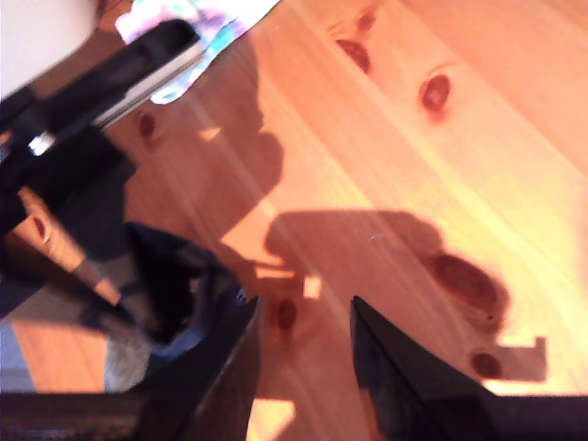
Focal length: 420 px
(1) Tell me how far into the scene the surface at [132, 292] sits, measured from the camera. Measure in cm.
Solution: 15.8 cm
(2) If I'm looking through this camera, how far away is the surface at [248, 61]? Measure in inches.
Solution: 11.0 in
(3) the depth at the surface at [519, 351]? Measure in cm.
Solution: 20.2 cm
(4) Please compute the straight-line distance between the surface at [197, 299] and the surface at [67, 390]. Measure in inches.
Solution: 5.2 in
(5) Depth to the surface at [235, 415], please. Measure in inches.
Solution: 3.9 in
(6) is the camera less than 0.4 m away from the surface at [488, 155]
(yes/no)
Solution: yes
